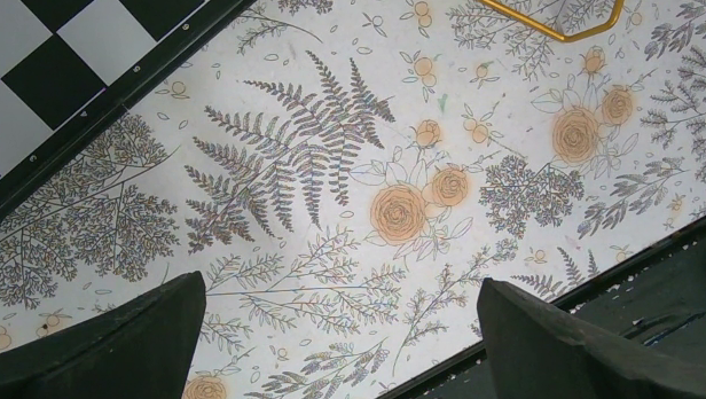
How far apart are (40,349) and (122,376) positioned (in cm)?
1.6

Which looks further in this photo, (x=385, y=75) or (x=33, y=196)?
(x=385, y=75)

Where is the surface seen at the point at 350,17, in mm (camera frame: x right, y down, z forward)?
(-2, -114, 318)

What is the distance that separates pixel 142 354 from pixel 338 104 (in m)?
0.237

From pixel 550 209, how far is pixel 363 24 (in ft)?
0.615

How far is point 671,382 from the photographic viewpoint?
0.069 m

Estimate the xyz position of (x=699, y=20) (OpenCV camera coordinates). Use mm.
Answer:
(265, -137, 386)

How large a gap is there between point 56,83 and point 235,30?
0.338 feet

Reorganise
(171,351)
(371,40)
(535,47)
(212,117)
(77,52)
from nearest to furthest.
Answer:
(171,351) < (77,52) < (212,117) < (371,40) < (535,47)

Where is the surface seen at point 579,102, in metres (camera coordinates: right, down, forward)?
(0.165, -0.070, 0.364)

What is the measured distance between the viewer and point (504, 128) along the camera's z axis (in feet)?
1.150

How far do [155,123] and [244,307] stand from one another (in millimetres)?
126

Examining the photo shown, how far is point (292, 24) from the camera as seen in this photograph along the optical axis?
309mm

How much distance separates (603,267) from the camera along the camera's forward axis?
1.247 ft

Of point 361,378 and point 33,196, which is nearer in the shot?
point 33,196

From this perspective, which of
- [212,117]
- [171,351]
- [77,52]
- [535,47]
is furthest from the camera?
[535,47]

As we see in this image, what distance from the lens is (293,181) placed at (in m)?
0.316

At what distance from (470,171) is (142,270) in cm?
22.5

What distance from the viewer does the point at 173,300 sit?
0.412 ft

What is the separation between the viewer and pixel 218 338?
0.310 m

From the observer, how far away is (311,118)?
0.316 metres

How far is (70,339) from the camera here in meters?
0.091

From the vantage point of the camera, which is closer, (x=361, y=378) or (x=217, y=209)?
(x=217, y=209)
